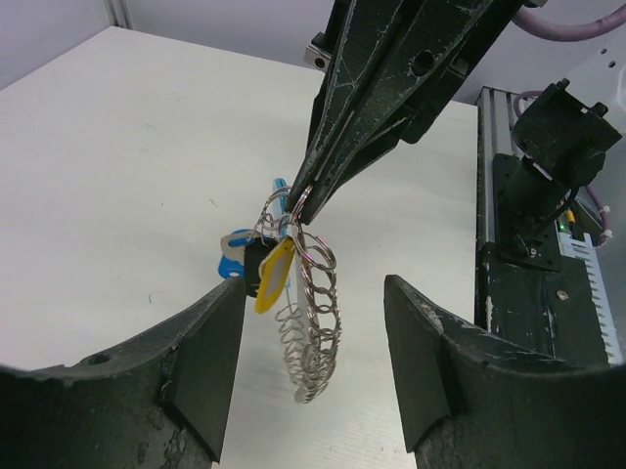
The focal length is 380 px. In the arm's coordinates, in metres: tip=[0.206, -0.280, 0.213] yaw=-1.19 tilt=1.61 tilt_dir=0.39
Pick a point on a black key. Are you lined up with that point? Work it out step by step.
Black key: pixel (259, 248)
Spot straight below the gripper: (304, 428)
Offset right in the picture ≈ -0.027 m
Offset up in the picture ≈ 0.041 m
Picture right, in the arm's axes = (cos(yaw), sin(yaw)) = (cos(-1.19), sin(-1.19)) = (0.372, -0.928)
Picture up, in the arm's axes = (-sin(yaw), cos(yaw)) = (0.928, 0.372)
Move = offset right * picture right + offset up * picture up = -0.027 * (0.372, -0.928) + 0.041 * (0.928, 0.372) = (0.028, 0.040) m
New position = tip + move = (0.206, -0.280) + (0.028, 0.040) = (0.234, -0.240) m
Length of the move = sqrt(0.028^2 + 0.040^2) = 0.049 m
Lined up (within 0.02 m)? 0.049 >= 0.02, so no
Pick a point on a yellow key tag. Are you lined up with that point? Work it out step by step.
Yellow key tag: pixel (275, 268)
Spot straight below the gripper: (304, 428)
Offset right in the picture ≈ -0.018 m
Offset up in the picture ≈ 0.023 m
Picture right, in the arm's axes = (cos(yaw), sin(yaw)) = (cos(-1.19), sin(-1.19)) = (0.372, -0.928)
Picture up, in the arm's axes = (-sin(yaw), cos(yaw)) = (0.928, 0.372)
Move = offset right * picture right + offset up * picture up = -0.018 * (0.372, -0.928) + 0.023 * (0.928, 0.372) = (0.015, 0.025) m
New position = tip + move = (0.206, -0.280) + (0.015, 0.025) = (0.221, -0.255) m
Length of the move = sqrt(0.015^2 + 0.025^2) = 0.029 m
Lined up (within 0.02 m)? 0.029 >= 0.02, so no
